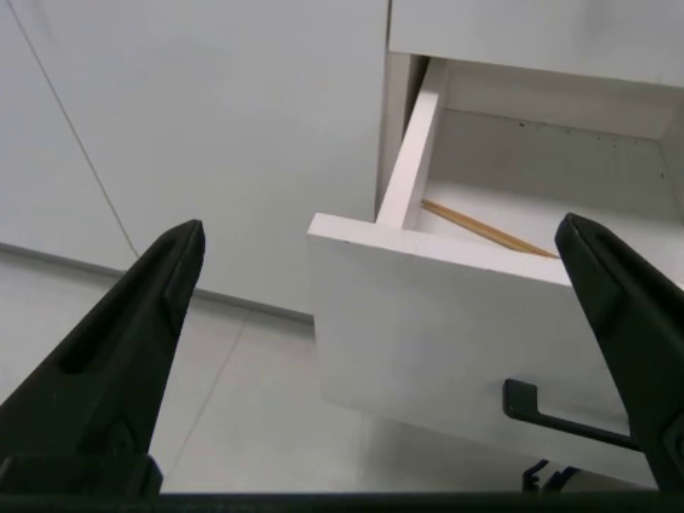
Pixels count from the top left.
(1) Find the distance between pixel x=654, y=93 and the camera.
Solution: 55.1 centimeters
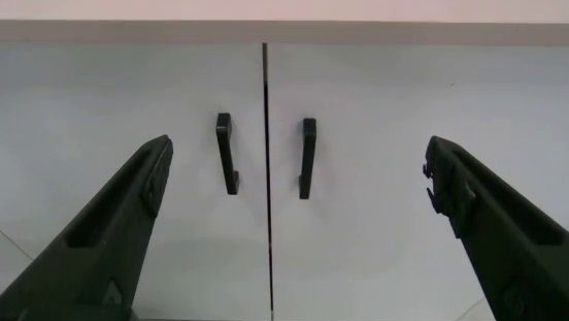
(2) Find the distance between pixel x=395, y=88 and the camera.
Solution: 27.8 centimeters
